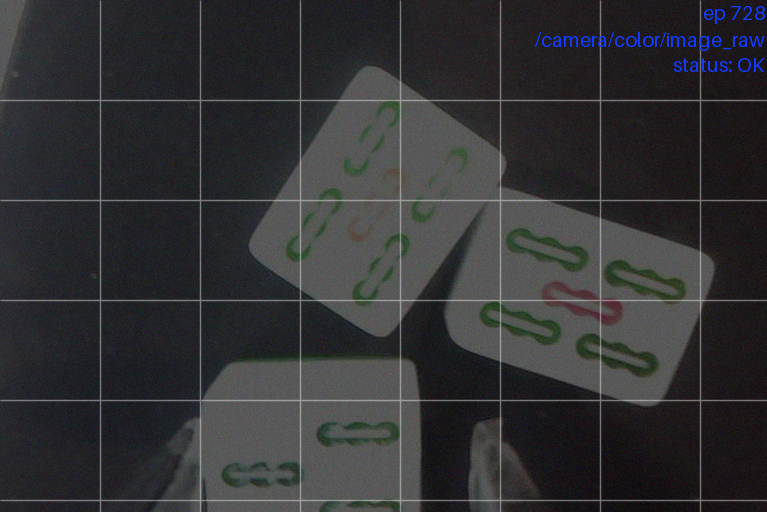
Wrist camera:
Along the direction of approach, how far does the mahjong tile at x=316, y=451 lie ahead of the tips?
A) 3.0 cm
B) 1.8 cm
B) 1.8 cm
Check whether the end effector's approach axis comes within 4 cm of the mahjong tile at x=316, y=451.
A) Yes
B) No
A) Yes
